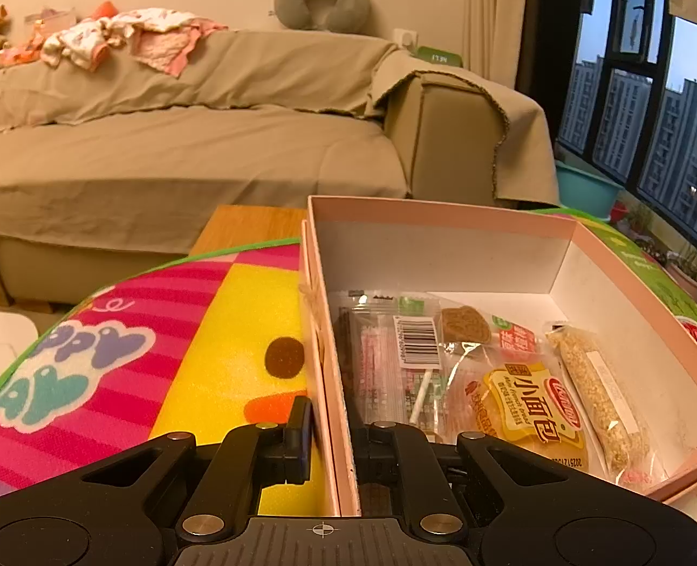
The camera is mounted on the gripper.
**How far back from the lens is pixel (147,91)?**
Pixel (147,91) lies at roughly 1102 mm from the camera.

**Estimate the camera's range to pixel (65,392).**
The distance from the camera to pixel (65,392) is 154 mm.

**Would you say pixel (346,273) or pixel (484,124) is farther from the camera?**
Of pixel (346,273) and pixel (484,124), the one farther from the camera is pixel (484,124).

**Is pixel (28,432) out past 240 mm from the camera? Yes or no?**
No

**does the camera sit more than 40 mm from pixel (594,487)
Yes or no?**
Yes

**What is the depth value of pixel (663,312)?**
The z-distance from the camera to pixel (663,312) is 168 mm.

